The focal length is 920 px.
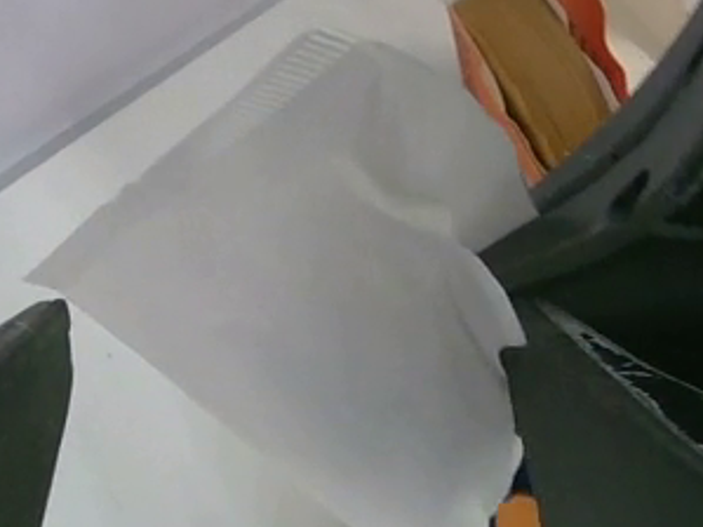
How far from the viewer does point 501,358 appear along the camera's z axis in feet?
0.531

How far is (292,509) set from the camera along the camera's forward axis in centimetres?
57.7

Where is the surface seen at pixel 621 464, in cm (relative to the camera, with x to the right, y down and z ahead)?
(2.9, 2.2, 10.3)

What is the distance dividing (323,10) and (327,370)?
2.070 feet

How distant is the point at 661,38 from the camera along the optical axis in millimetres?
634

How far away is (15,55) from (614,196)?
60.3cm

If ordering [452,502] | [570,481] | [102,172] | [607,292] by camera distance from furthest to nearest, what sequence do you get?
1. [102,172]
2. [452,502]
3. [607,292]
4. [570,481]

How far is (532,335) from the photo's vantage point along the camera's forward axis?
0.140m

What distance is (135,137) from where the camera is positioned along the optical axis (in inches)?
28.39

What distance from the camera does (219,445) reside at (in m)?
0.601

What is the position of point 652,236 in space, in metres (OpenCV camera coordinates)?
(0.043, -0.004, 0.135)

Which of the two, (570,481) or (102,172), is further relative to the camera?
(102,172)

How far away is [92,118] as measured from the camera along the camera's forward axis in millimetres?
738

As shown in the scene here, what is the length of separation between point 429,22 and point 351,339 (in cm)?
60.5

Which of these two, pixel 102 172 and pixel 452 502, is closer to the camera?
pixel 452 502

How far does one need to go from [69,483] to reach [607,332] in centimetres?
52.2

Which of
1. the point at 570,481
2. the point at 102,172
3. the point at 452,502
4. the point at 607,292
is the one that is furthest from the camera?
the point at 102,172

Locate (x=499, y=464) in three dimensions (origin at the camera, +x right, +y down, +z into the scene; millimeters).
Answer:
(27, 37, 175)

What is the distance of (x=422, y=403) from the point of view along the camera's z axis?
0.168m

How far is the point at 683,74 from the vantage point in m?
0.140

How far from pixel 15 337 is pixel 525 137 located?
48.7cm

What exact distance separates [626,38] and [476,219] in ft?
1.758
